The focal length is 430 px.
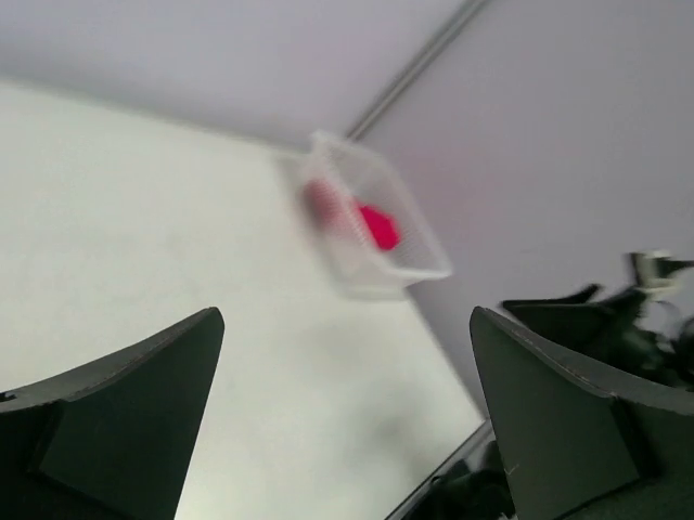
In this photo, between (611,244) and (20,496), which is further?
(611,244)

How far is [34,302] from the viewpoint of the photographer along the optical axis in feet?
1.40

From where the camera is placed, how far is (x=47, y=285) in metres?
0.45

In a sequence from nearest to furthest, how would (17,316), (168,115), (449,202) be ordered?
(17,316)
(168,115)
(449,202)

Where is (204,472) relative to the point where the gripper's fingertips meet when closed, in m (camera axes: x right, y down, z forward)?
(-0.149, 0.197, 0.289)

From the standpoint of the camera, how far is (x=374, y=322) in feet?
2.68

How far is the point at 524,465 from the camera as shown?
10.4cm

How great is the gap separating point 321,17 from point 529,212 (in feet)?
1.76

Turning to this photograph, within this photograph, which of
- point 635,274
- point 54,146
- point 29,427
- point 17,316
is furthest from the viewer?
point 54,146

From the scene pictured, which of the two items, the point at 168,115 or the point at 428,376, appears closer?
the point at 168,115

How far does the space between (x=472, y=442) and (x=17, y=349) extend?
71.8 centimetres

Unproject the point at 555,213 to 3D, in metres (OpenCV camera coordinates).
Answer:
(0.400, -0.102, 0.819)

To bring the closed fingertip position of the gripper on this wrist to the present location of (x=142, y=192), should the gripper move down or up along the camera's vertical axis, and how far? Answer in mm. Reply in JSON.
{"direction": "up", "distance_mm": 125}

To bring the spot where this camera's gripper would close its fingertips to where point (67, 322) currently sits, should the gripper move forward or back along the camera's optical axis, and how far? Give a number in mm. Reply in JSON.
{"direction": "forward", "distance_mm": 287}

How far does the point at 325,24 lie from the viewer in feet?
2.50

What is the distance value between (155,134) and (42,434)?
29.41 inches

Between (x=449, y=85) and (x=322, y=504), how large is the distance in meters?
0.85

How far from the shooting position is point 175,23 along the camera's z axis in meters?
0.62

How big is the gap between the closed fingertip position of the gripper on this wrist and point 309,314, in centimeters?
55.7

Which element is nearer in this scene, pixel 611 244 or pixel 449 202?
pixel 611 244

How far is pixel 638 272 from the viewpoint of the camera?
0.45m

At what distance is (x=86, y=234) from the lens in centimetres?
51.1

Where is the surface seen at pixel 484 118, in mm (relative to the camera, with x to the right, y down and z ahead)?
(285, -313, 894)

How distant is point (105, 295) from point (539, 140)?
2.600ft

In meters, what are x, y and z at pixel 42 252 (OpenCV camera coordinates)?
(-0.337, -0.015, 0.462)

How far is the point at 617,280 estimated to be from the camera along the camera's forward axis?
762 mm

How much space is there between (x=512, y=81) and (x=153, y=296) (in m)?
0.78
